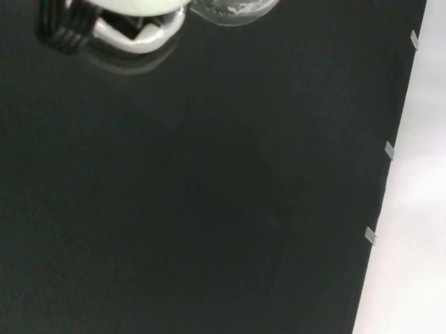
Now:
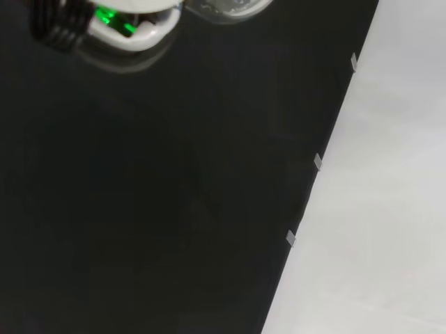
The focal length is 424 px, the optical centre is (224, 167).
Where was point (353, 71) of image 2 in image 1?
[415, 49]
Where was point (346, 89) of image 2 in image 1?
[411, 70]
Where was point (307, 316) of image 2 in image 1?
[401, 318]
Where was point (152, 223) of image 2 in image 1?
[216, 231]
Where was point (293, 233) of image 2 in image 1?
[372, 230]
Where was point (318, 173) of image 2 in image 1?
[391, 163]
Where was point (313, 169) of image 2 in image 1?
[385, 158]
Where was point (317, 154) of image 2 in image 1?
[388, 142]
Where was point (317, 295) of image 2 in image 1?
[409, 294]
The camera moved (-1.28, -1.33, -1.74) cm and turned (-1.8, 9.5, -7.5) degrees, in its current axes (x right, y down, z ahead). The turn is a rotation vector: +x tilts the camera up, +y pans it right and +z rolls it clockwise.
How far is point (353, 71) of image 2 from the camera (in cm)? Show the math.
Match in image 1: (415, 49)
Lens distortion: small
With the camera's turn undone = (415, 49) rotated by (1.8, -9.5, 7.5) degrees = (351, 62)
Parallax in y = 62 − 71 = -9 px, too small to triangulate
Depth by eye ≈ 96.4 cm
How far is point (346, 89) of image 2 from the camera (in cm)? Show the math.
Match in image 1: (411, 70)
Lens distortion: small
With the camera's turn undone = (411, 70) rotated by (1.8, -9.5, 7.5) degrees = (344, 82)
Parallax in y = 82 − 89 = -7 px, too small to triangulate
Depth by eye ≈ 94.6 cm
